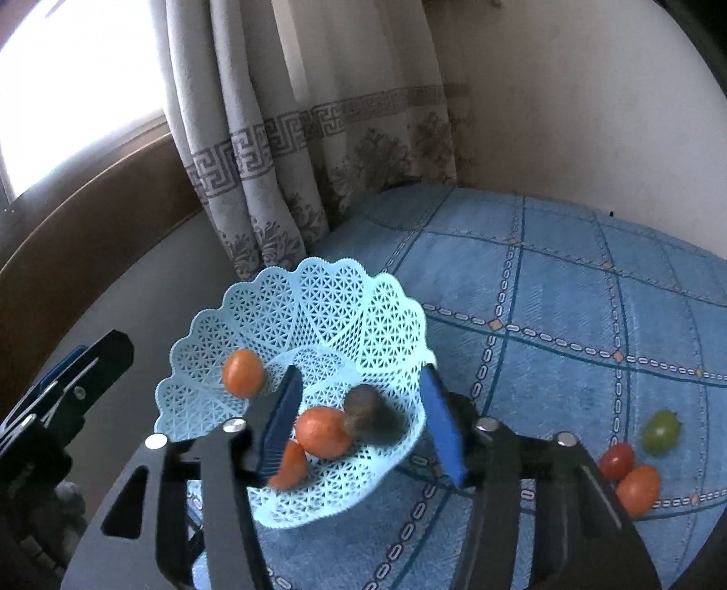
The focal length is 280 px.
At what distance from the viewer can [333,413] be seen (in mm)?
166

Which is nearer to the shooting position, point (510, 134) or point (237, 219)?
point (237, 219)

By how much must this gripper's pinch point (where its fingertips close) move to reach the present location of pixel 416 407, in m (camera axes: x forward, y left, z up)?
(0.014, -0.029, -0.022)

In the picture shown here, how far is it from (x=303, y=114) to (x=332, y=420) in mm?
356

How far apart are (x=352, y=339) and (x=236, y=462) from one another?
0.582ft

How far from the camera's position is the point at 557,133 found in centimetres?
65.2

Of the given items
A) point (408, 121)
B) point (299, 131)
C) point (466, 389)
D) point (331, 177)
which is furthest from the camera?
point (408, 121)

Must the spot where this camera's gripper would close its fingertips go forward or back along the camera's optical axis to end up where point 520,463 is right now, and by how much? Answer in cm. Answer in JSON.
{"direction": "back", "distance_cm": 7.4}

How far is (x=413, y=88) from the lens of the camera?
48.7cm

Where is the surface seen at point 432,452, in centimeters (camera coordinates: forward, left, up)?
(16.2, -4.8, -10.2)

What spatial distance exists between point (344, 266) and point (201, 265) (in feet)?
0.68

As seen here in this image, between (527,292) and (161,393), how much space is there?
338 millimetres

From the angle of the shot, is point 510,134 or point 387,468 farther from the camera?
point 510,134

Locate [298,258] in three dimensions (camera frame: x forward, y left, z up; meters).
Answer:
(0.317, 0.073, 0.048)

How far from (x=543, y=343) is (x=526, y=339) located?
0.63 inches

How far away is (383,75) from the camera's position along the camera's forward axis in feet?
1.24

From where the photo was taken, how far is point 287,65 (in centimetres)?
26.0

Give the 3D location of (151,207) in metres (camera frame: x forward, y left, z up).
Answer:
(0.243, 0.242, 0.107)

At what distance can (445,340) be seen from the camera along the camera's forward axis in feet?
0.74

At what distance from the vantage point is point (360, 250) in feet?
1.08

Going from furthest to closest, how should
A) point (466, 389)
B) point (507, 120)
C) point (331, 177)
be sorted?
point (507, 120)
point (331, 177)
point (466, 389)

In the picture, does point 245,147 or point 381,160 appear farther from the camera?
point 381,160

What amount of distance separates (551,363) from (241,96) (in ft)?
1.12

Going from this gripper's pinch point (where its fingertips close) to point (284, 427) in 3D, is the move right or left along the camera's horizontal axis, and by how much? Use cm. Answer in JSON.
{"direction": "left", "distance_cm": 2.8}

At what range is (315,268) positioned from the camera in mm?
250

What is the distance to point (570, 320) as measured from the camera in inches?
8.01

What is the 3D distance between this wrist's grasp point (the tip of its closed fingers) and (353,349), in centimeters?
10.3
